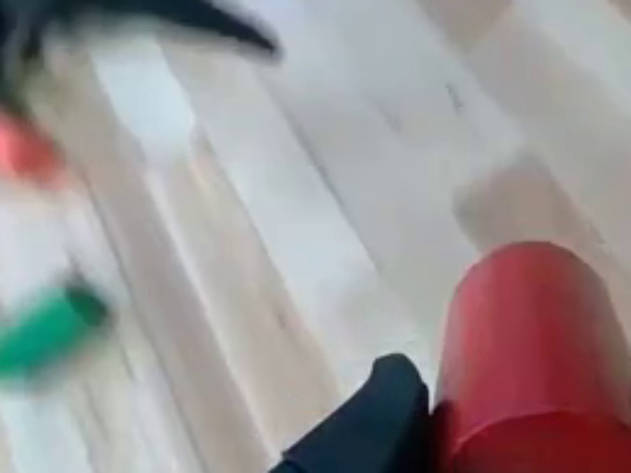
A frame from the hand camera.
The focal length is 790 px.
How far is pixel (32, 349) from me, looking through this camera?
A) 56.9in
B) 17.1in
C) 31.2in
B)
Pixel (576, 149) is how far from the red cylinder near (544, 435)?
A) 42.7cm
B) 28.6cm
B)
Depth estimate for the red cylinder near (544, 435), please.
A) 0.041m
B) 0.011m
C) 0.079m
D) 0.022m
C)
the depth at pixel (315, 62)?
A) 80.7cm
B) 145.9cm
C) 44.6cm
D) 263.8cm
C)
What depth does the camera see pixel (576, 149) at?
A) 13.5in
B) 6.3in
A)
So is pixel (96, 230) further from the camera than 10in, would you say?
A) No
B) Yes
B)
